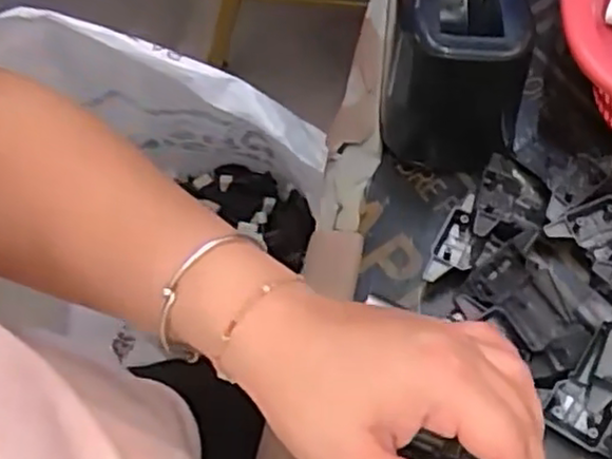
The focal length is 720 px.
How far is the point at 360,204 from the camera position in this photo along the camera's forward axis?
0.43 meters

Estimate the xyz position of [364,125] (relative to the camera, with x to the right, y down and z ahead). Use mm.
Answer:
(37, -63, 433)

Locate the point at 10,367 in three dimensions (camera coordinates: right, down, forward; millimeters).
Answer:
(-101, 49, 296)

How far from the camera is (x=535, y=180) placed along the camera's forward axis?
0.41 metres

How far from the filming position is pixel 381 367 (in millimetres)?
270

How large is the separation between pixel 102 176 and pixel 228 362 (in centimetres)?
10.8

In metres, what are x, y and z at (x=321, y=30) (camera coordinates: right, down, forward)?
(0.029, -0.301, 1.095)

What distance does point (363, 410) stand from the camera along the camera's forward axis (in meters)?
0.27

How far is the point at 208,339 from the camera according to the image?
0.977ft

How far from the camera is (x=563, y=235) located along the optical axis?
0.38m

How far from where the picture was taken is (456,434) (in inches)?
10.47

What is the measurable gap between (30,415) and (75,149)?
0.393 ft

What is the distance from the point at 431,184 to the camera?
428mm

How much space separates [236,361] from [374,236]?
0.15 meters

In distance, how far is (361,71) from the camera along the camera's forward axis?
459 millimetres
